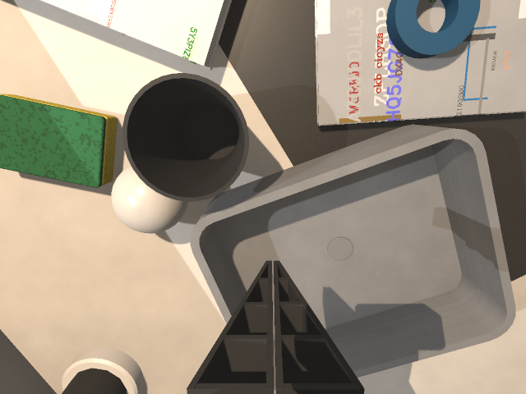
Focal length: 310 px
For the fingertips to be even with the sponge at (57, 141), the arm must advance 136 millimeters.
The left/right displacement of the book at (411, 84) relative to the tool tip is 122 millimeters right.
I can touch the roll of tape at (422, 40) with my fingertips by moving 119 millimeters right, 134 millimeters up and 132 millimeters forward.
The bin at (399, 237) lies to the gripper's right.
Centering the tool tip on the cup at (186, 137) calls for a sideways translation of 83 millimeters left.
